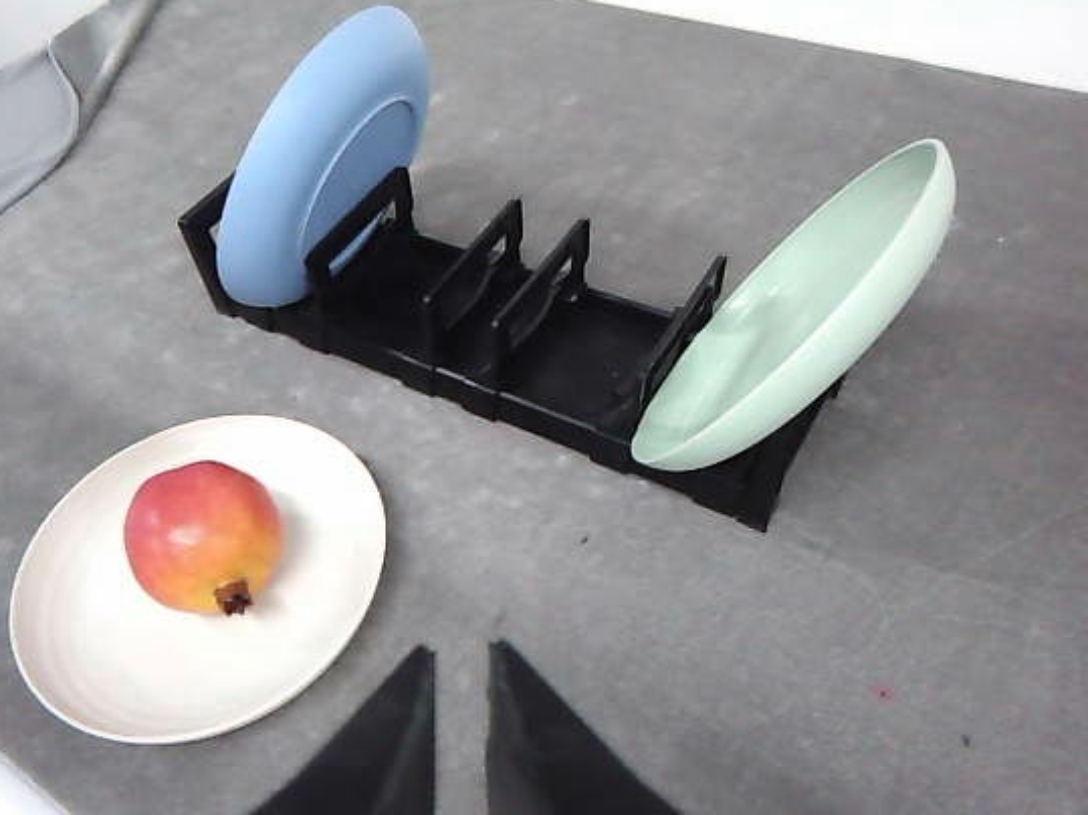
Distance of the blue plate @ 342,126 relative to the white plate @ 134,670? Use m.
0.310
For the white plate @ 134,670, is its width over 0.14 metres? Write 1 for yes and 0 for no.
1
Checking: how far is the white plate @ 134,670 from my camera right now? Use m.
0.474
